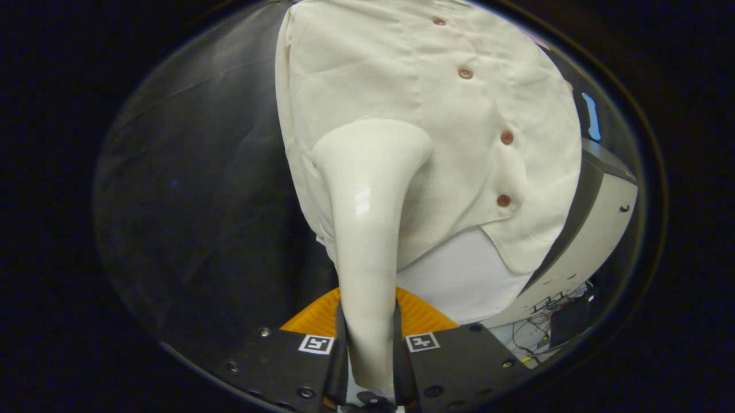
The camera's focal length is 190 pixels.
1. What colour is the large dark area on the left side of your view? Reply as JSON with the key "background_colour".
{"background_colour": "black"}
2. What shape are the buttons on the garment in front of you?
Small and round
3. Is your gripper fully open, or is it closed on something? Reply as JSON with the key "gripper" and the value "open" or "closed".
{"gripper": "closed"}
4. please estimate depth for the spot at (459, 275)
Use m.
Roughly 0.256 m.
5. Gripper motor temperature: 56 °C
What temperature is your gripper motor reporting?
My gripper motor is reporting 56 °C.
